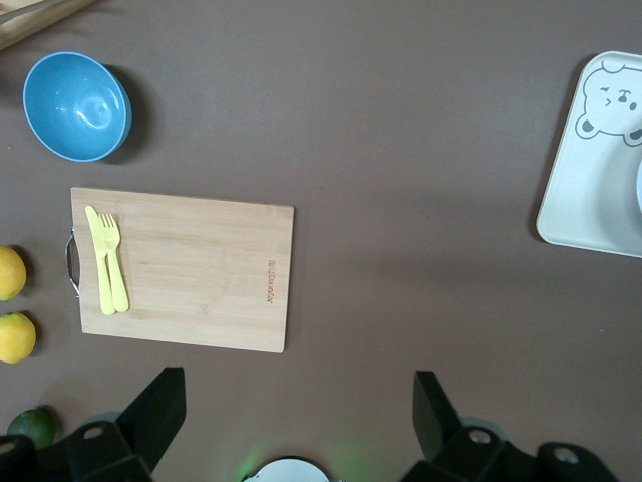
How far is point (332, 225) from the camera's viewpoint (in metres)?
0.587

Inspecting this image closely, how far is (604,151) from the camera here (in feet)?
1.806

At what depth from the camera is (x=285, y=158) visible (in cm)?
56.4

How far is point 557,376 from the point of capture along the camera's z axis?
642 mm

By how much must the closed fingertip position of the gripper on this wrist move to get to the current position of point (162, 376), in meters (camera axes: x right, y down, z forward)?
(-0.048, -0.015, -0.025)

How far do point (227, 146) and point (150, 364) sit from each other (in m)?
0.386

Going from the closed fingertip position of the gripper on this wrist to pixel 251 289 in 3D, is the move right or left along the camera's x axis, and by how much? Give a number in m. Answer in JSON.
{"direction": "left", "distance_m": 0.102}

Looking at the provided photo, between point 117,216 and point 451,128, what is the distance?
50.5 centimetres

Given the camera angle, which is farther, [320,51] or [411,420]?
[411,420]

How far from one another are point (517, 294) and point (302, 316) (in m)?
0.341

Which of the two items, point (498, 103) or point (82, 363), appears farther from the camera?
point (82, 363)

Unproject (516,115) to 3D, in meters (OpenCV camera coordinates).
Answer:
(0.271, -0.182, 0.544)

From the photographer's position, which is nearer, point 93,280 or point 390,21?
point 390,21

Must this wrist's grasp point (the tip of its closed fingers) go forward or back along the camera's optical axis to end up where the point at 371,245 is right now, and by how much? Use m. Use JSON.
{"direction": "forward", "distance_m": 0.430}

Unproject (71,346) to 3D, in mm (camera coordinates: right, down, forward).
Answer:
(-423, 170, 646)

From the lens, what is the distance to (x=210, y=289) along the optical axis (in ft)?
1.983

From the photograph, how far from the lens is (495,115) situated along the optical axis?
0.545 m

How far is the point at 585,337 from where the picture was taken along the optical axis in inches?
24.58

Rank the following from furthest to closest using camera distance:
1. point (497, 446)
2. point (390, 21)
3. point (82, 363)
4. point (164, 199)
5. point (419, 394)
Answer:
point (82, 363), point (164, 199), point (390, 21), point (419, 394), point (497, 446)

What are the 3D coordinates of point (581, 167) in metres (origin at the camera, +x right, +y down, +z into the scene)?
(0.371, -0.113, 0.556)

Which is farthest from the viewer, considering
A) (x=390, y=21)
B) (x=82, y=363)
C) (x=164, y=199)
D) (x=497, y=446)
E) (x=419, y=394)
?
(x=82, y=363)

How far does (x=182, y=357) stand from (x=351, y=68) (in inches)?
20.62

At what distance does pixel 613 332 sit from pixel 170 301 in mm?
711

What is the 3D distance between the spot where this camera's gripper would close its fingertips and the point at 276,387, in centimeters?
53.0

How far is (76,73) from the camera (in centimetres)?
51.5

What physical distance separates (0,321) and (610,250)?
94.2 cm

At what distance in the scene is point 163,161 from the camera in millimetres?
568
